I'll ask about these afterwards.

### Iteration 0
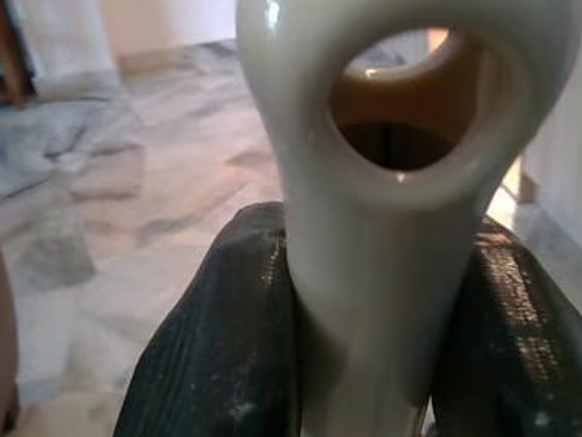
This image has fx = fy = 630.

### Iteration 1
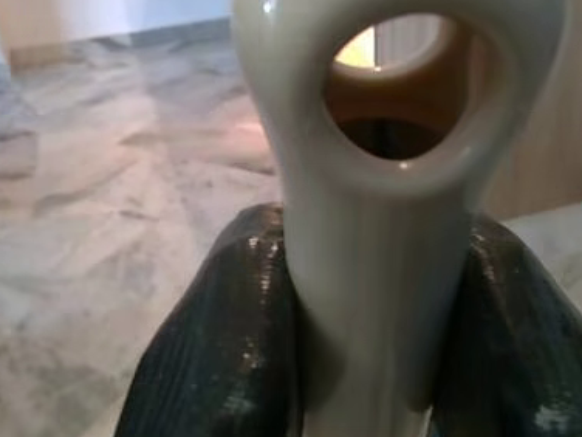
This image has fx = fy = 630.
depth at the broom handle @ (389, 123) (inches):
2.7
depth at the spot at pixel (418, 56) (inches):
2.7
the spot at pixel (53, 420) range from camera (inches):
42.5
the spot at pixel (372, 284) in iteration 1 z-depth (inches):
2.6
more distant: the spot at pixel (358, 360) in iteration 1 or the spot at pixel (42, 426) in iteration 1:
spot at pixel (42, 426) in iteration 1
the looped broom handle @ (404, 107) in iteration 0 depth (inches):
2.5
